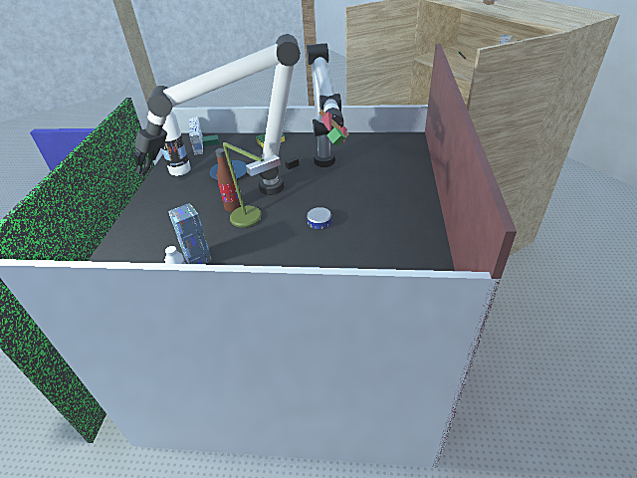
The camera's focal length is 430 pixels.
Operator: Estimate the distance between the camera and the spot at pixel (498, 445). Tell me briefly.
Robot: Looks like 163 cm.
Operator: Estimate the distance between the camera and the bottle at (226, 182). Tell me briefly.
Robot: Looks like 146 cm.
Operator: Estimate the distance between the camera and the spot at pixel (229, 189). Tell me briefly.
Robot: Looks like 148 cm.
Operator: Estimate the distance between the camera and the can at (318, 218). Tell me briefly.
Robot: Looks like 143 cm.
Operator: Estimate the distance between the camera and the box at (190, 234). Tell me briefly.
Robot: Looks like 125 cm.
Operator: Estimate the distance between the camera and the spot at pixel (566, 314). Tell me briefly.
Robot: Looks like 207 cm.
Operator: What distance is the spot at pixel (453, 62) from the camera at? Tell me briefly.
Robot: Around 220 cm.
Operator: depth of the spot at pixel (26, 372)
Tell me briefly.
Robot: It's roughly 137 cm from the lens.
